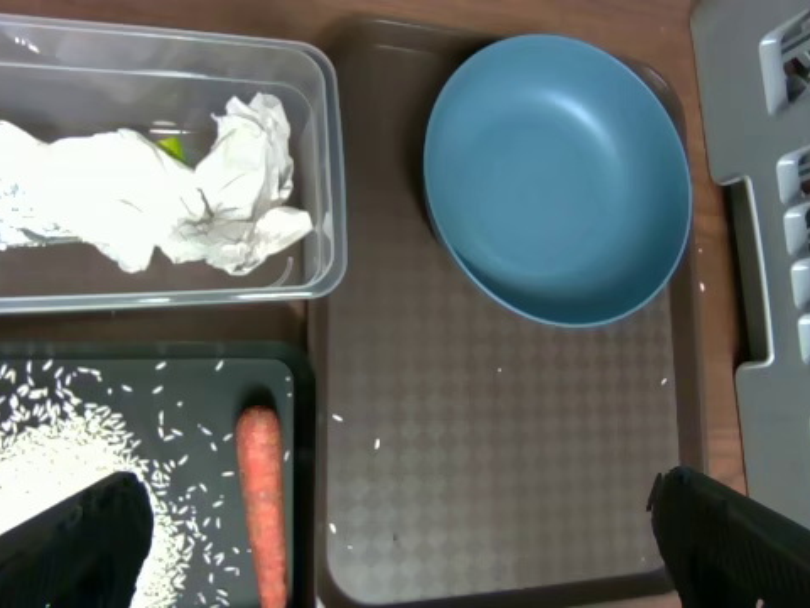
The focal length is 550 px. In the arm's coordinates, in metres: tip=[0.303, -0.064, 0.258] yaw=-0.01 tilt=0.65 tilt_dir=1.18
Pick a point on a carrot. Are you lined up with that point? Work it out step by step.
Carrot: pixel (255, 428)
Going straight down, the gripper lands at: (277, 413)
Offset right in the image ~ -0.014 m
Offset up in the image ~ -0.007 m
Image right, in the arm's axes = (cos(yaw), sin(yaw)) = (cos(-0.01), sin(-0.01)) = (1.000, -0.010)
Image up, in the arm's axes = (-sin(yaw), cos(yaw)) = (0.010, 1.000)
Move = offset right * image right + offset up * image up = -0.014 * (1.000, -0.010) + (-0.007) * (0.010, 1.000) = (-0.014, -0.007) m
Goal = tip + move = (0.303, -0.064) + (-0.014, -0.007) = (0.289, -0.071) m
Distance to move = sqrt((-0.014)**2 + (-0.007)**2) = 0.016 m
Lined up (within 0.02 m)? 0.016 < 0.02, so yes
